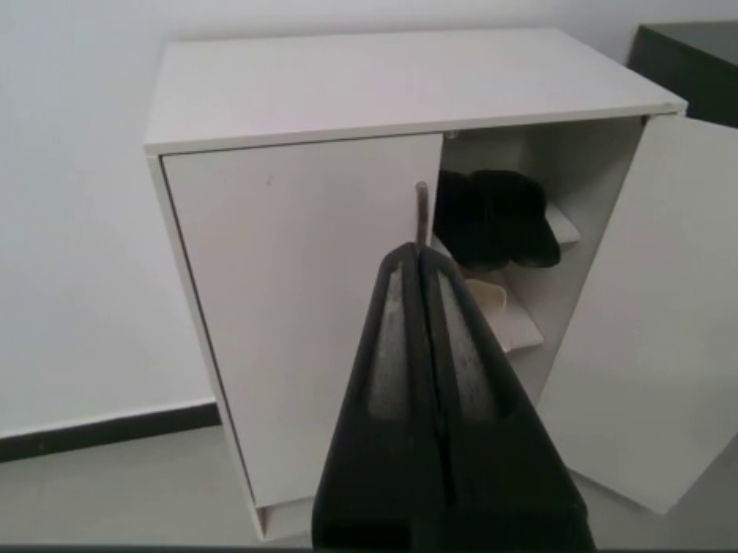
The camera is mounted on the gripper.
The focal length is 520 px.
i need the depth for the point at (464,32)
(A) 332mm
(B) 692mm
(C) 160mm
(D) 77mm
(B) 692mm
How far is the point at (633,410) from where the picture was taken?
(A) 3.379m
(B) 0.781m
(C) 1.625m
(B) 0.781m
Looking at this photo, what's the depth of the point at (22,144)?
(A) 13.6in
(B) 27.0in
(B) 27.0in
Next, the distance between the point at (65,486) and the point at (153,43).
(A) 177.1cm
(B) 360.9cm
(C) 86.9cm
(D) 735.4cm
(C) 86.9cm
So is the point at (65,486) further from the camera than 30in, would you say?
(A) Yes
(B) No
(A) Yes
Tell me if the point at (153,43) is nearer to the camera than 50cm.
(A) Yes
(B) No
(B) No
